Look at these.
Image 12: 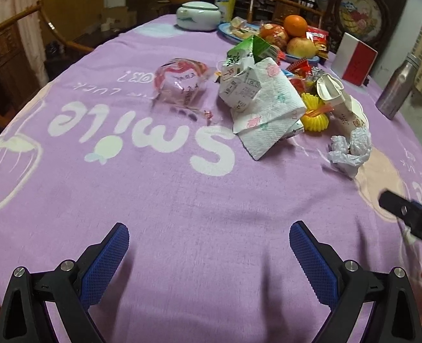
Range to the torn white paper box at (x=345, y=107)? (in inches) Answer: 7.8
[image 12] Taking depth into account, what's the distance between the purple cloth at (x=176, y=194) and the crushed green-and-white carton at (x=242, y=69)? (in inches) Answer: 5.5
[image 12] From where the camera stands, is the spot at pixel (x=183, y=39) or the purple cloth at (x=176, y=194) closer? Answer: purple cloth at (x=176, y=194)
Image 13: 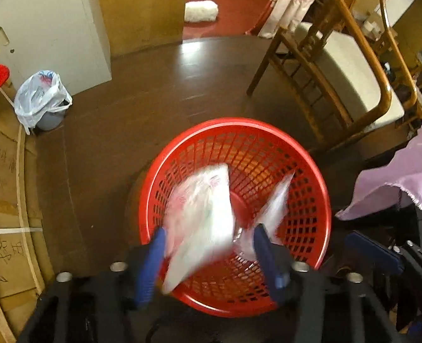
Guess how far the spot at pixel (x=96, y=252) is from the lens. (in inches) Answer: 23.5
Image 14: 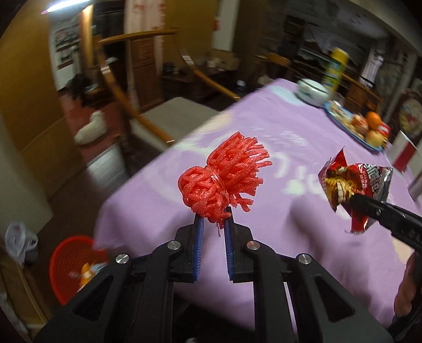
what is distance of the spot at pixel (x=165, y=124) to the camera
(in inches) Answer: 30.2
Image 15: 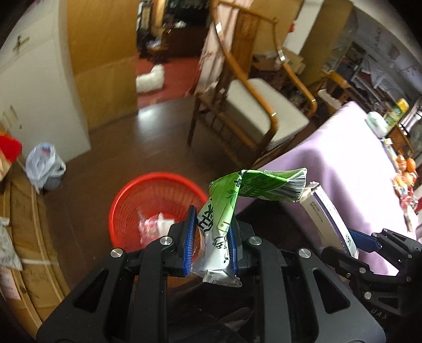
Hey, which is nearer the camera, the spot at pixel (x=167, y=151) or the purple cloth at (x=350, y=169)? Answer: purple cloth at (x=350, y=169)
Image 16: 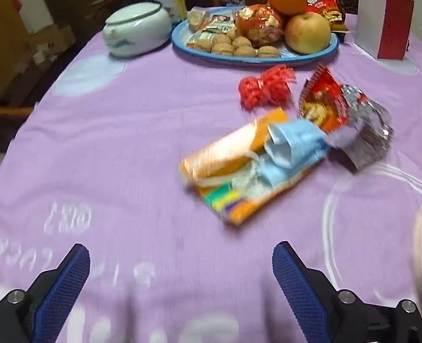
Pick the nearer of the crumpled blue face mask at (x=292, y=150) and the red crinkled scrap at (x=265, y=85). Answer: crumpled blue face mask
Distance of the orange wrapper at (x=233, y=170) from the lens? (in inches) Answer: 8.0
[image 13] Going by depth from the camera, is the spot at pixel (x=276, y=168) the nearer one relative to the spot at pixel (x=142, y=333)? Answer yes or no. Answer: Yes.
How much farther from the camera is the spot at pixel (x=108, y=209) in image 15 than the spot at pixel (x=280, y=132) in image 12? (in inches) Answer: 22.1
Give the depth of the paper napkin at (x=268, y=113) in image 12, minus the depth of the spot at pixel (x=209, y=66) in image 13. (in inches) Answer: -32.1
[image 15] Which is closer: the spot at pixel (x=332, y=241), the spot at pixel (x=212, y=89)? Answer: spot at pixel (x=332, y=241)
